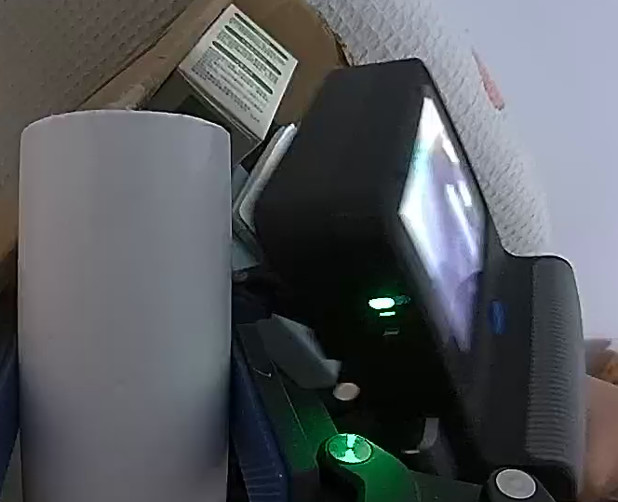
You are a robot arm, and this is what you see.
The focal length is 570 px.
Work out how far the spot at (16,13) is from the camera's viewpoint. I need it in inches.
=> 11.9 in
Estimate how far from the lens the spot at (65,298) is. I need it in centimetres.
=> 9.1 cm
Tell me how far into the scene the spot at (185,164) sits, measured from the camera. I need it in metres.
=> 0.098 m
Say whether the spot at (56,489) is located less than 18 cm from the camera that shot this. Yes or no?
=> Yes
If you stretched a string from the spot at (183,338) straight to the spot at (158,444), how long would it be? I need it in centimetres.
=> 2.0 cm
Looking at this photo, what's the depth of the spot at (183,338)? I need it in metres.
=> 0.098 m
